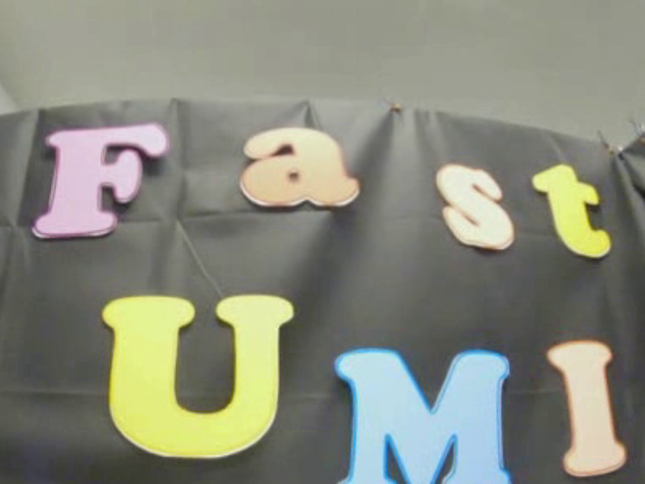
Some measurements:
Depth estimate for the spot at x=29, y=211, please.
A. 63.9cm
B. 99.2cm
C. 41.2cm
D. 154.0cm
B
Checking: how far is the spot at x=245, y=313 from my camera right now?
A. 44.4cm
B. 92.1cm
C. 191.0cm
B
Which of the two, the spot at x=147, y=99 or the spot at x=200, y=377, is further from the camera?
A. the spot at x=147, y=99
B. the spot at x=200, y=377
A
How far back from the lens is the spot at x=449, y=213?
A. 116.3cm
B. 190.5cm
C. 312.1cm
A
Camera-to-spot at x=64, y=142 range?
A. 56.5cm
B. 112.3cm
B
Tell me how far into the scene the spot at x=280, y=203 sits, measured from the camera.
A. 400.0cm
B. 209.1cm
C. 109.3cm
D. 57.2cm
C
